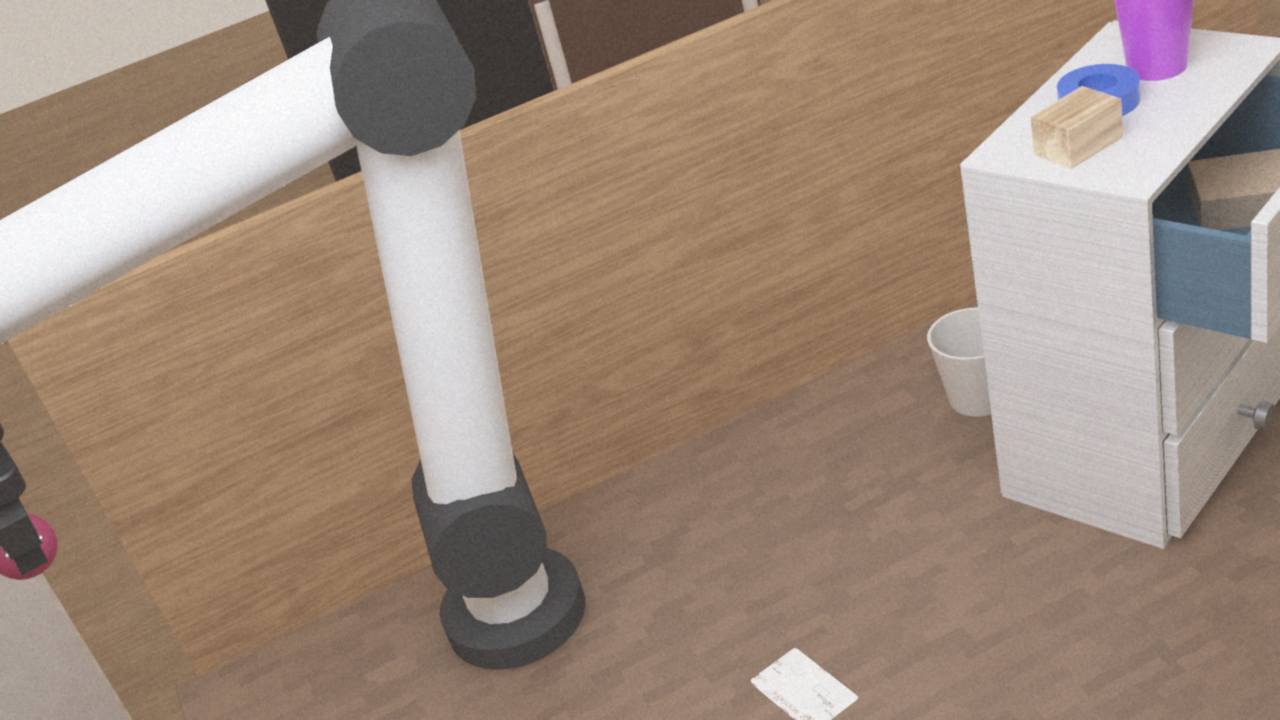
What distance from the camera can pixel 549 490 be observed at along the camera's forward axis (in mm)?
1980

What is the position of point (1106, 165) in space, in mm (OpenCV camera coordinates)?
(373, -156, 1247)

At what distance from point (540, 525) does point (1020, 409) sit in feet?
1.470

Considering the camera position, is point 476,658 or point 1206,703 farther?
point 476,658

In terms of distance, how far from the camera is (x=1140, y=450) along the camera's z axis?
1.351m

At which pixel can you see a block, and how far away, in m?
(1077, 127), 1.239 m

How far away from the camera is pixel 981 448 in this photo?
1.567 meters

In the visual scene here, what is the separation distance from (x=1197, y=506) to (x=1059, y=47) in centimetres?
79.7

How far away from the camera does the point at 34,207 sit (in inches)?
46.05

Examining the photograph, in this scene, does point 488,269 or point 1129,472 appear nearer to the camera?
point 1129,472

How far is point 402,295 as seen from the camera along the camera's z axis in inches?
50.19

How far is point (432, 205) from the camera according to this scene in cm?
122.6

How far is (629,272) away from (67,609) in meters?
1.726

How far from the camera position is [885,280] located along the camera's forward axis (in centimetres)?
205.6

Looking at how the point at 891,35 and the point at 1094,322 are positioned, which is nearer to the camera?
the point at 1094,322

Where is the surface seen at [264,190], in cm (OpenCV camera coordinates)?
(-28.6, -12.9, 118.8)

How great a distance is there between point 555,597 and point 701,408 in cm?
58.9

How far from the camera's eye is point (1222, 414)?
140.1 cm
